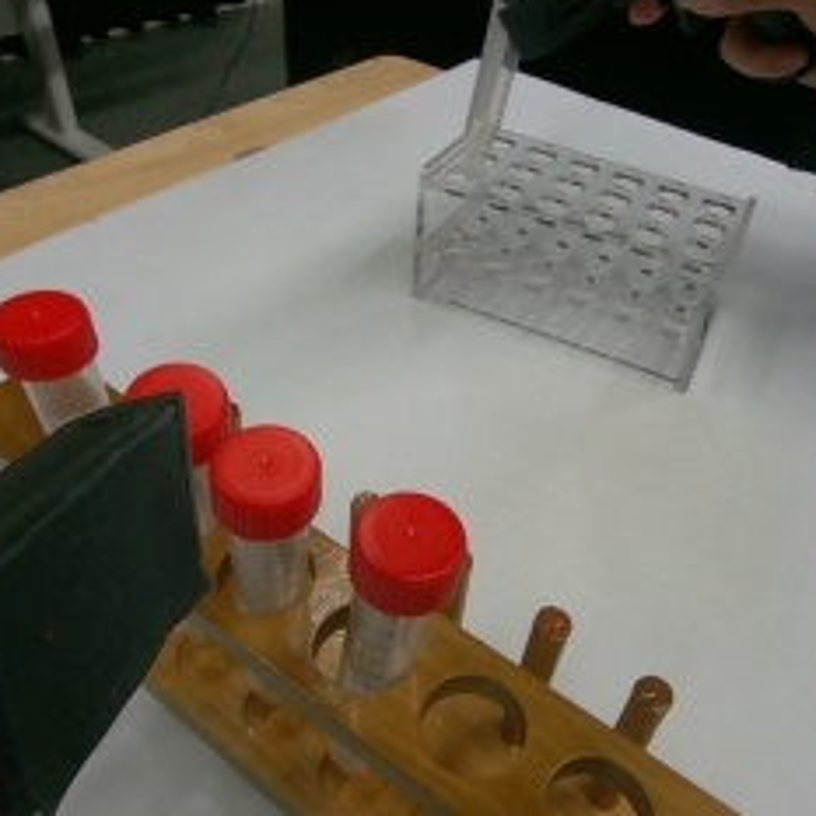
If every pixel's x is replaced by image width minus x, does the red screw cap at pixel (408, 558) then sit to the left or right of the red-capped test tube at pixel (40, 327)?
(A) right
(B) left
(B) left
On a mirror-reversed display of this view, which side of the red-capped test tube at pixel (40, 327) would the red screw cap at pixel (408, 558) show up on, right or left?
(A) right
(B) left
(B) left
